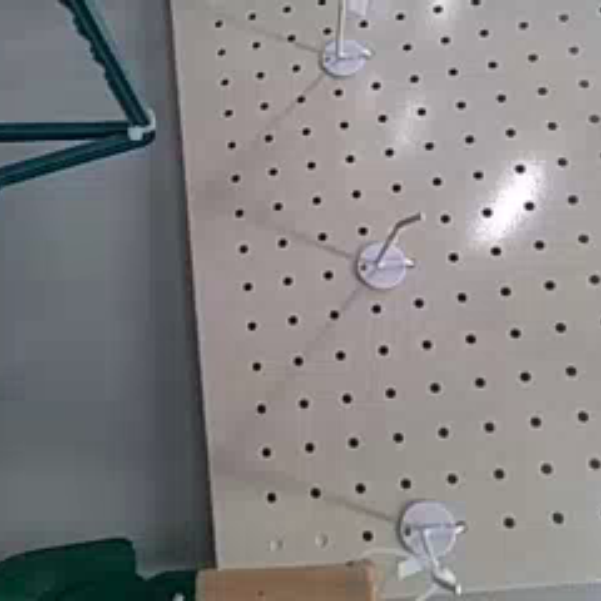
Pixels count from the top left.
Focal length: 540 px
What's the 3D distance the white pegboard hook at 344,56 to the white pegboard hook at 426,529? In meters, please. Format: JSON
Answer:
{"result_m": 0.345}
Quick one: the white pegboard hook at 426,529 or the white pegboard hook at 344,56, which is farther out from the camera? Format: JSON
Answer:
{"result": "white pegboard hook at 344,56"}
